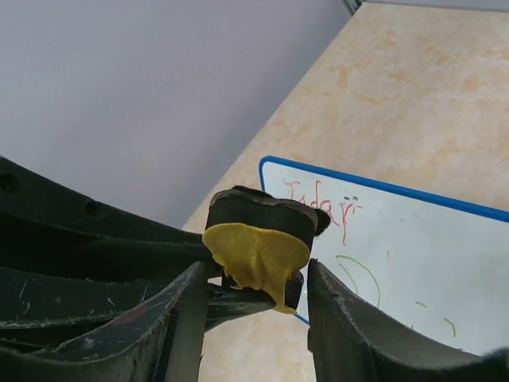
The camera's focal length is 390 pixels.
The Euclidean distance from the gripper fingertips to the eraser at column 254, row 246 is 1.3 cm.
